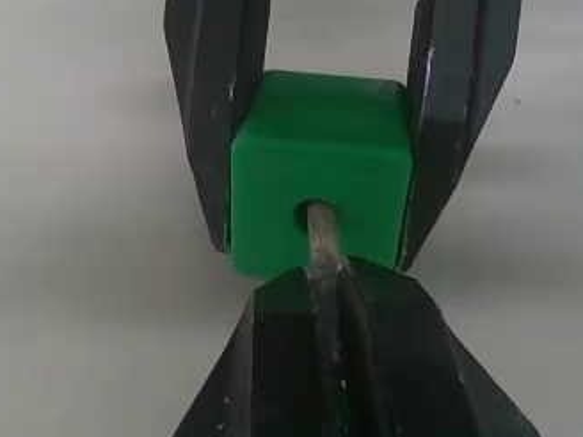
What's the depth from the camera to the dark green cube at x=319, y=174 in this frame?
That's 0.112 m.
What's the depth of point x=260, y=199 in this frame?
That's 0.116 m.
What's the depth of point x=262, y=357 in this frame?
That's 0.071 m.
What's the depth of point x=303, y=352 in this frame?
That's 0.072 m.
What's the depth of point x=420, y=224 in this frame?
That's 0.117 m.
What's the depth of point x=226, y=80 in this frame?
That's 0.115 m.
